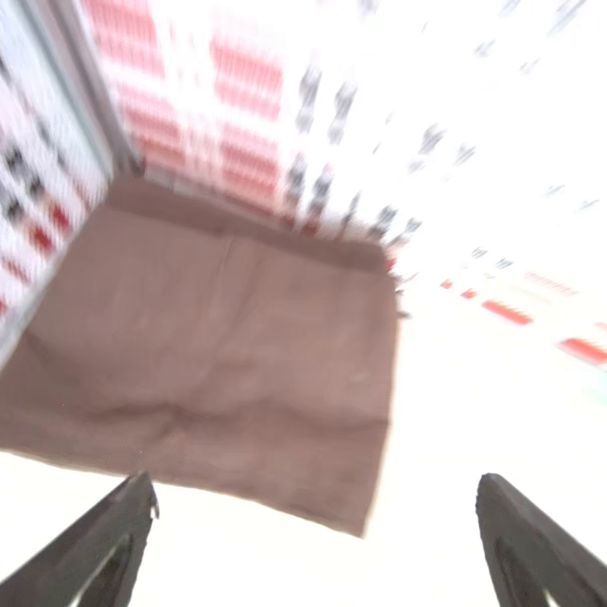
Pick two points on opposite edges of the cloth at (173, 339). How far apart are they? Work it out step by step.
Actual span ≈ 33.1 cm
Endpoints: (40, 307), (390, 393)
Span in pixels = √((390 − 40)² + (393 − 307)²) = 360 px
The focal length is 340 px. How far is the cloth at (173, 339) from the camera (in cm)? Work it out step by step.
Distance = focal length × actual span ÷ span in pixels = 340 × 33.1 ÷ 360 = 31.3 cm
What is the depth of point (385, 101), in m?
0.276
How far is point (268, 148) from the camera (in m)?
0.358
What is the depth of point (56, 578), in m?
0.062
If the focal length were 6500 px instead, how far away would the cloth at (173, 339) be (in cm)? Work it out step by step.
Distance = focal length × actual span ÷ span in pixels = 6500 × 33.1 ÷ 360 = 597.6 cm
